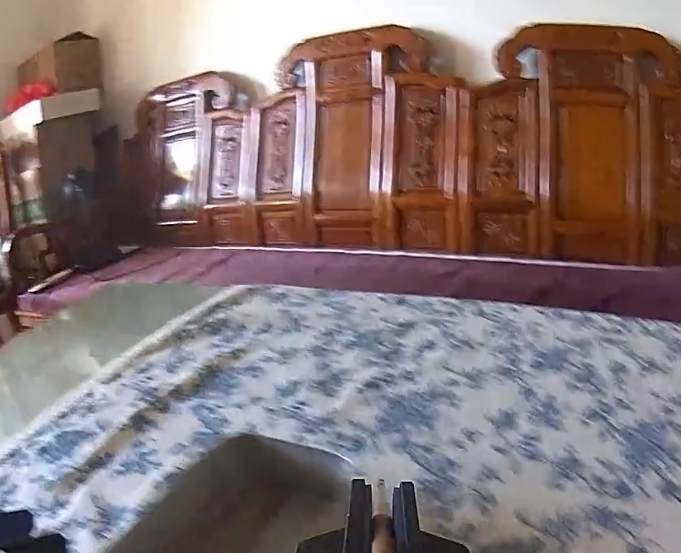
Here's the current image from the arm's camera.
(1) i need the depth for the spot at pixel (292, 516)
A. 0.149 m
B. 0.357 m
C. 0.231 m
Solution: B
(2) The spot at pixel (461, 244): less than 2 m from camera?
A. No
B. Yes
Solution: B
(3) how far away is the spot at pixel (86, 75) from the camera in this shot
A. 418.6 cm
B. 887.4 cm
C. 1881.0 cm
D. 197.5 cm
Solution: D
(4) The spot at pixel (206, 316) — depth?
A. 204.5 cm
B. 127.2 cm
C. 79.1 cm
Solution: C
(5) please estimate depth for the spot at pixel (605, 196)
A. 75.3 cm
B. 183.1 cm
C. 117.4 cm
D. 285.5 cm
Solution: C
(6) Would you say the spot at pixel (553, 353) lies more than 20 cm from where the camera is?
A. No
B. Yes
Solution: B
